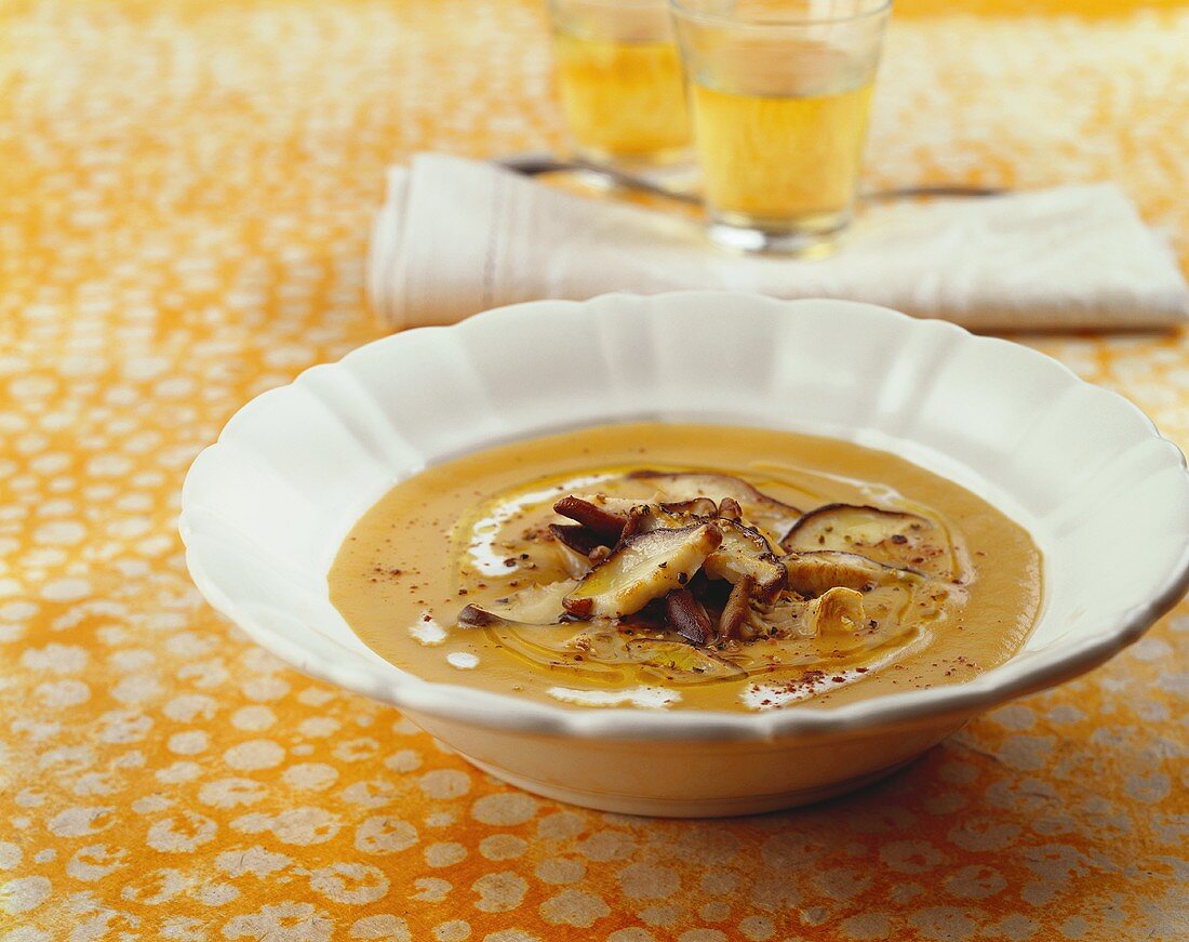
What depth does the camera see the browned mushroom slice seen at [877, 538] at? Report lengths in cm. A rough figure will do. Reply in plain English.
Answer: Approximately 55 centimeters.
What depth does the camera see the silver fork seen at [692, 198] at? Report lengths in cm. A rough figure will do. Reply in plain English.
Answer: Approximately 80 centimeters.
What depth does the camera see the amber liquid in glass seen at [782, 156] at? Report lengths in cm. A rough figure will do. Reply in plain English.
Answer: Approximately 74 centimeters.
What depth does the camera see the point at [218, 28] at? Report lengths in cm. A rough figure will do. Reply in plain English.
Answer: Approximately 105 centimeters.
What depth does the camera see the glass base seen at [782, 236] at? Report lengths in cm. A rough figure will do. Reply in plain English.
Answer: Approximately 75 centimeters.
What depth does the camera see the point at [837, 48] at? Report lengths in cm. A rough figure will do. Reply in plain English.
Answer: Approximately 73 centimeters.
